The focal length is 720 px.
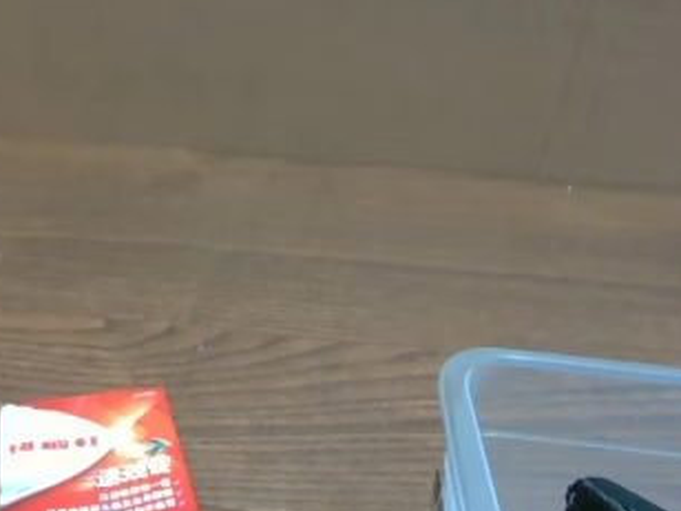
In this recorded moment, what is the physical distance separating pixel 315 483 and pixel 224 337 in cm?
10.8

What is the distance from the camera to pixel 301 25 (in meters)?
0.56

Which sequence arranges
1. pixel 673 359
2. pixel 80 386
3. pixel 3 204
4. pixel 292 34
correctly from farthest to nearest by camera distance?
pixel 292 34 > pixel 3 204 > pixel 673 359 > pixel 80 386

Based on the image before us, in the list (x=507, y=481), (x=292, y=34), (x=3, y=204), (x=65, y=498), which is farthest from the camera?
(x=292, y=34)

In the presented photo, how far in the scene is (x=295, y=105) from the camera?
0.59 m

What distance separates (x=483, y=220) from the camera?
0.56 metres

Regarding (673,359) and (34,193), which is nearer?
(673,359)

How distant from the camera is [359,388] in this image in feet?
1.23

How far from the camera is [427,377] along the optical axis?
392 mm

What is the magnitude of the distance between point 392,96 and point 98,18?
9.57 inches

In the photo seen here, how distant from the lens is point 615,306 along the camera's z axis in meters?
0.49

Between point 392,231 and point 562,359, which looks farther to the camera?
point 392,231

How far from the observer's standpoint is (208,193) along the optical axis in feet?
1.77

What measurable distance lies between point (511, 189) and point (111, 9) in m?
0.35

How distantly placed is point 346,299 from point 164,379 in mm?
132

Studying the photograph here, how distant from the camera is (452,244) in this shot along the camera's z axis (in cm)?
52.5

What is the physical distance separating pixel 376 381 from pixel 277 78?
0.966 ft

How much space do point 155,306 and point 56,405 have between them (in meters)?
0.13

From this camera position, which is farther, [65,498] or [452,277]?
[452,277]

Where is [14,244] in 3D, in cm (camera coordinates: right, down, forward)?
(-21.0, -0.7, 43.8)

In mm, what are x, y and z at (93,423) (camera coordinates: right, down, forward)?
(-100, 69, 281)

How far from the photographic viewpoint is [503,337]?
436mm

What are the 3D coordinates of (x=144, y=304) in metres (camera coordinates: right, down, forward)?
(-0.114, 0.028, 0.406)
